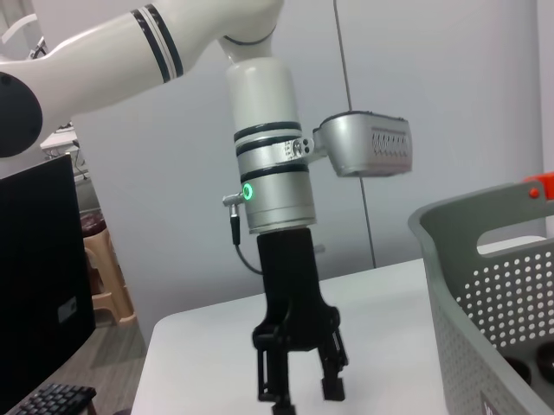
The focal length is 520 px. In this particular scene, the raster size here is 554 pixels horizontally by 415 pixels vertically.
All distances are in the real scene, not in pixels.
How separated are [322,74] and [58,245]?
1.681 ft

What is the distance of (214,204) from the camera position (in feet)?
2.572

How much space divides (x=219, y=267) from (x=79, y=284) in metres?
0.287

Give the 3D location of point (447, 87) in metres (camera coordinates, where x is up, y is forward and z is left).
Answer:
(0.172, 0.736, -0.231)

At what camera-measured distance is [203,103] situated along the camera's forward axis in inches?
28.84

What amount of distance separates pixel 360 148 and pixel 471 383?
17.9 cm

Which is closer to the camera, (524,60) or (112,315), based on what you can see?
(524,60)

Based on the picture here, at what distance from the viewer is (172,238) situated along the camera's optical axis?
80.1 cm

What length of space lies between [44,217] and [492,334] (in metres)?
0.676

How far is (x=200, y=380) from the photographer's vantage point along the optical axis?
60.1 cm

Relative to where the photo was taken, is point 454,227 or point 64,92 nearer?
point 64,92

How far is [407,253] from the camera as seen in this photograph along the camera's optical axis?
821mm

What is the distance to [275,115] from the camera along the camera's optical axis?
0.427 metres

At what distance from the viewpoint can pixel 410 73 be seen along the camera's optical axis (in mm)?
728

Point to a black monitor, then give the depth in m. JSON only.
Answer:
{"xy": [39, 273], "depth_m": 0.844}

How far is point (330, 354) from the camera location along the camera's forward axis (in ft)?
1.510

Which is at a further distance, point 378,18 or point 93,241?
point 93,241

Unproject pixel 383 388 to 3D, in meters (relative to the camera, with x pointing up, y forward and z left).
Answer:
(-0.178, 0.528, -0.101)
